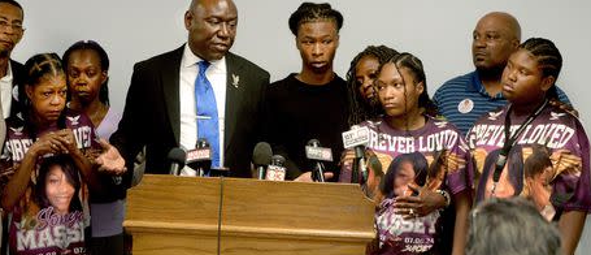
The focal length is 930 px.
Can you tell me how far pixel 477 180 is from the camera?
419cm

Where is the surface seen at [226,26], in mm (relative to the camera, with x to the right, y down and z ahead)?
(-321, -469, 4323)

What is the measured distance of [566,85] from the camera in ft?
19.1

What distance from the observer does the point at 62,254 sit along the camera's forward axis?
4.40m

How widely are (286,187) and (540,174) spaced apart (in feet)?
4.09

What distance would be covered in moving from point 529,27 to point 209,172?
2.84m

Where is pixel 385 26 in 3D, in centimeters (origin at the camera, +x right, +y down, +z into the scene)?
(56, -63, 584)

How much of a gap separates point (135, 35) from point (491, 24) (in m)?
2.21

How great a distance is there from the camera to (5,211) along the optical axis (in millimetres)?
4366

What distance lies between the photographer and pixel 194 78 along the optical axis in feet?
14.4

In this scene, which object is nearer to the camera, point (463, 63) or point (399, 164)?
point (399, 164)

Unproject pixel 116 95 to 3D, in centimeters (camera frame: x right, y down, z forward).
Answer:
(-112, -20, 583)

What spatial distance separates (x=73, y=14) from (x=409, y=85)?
2568mm

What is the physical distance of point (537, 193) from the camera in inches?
157

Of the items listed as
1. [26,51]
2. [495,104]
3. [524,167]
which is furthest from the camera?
[26,51]

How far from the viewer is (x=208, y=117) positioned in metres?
4.31

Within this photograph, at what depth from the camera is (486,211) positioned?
246 centimetres

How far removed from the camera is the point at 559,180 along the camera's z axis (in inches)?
157

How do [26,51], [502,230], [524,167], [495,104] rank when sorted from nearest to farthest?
[502,230] < [524,167] < [495,104] < [26,51]

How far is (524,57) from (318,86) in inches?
42.0

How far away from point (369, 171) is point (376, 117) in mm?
449

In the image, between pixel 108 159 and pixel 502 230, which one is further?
pixel 108 159

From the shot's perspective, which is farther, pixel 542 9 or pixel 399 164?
pixel 542 9
